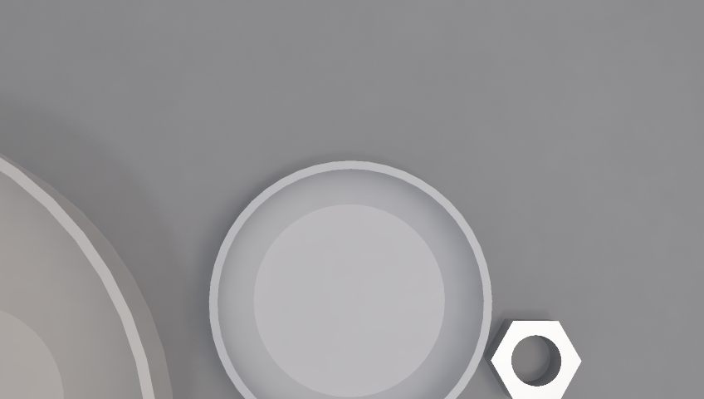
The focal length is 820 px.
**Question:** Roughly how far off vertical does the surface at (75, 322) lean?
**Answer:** 53°

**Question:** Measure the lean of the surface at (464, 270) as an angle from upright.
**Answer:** 27°

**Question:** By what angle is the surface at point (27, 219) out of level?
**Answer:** 56°

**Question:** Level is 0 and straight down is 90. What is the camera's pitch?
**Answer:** 84°

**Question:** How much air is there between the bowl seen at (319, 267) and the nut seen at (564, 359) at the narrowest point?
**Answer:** 0.8 centimeters

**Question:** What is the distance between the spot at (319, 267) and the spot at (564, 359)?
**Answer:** 8.6 centimeters

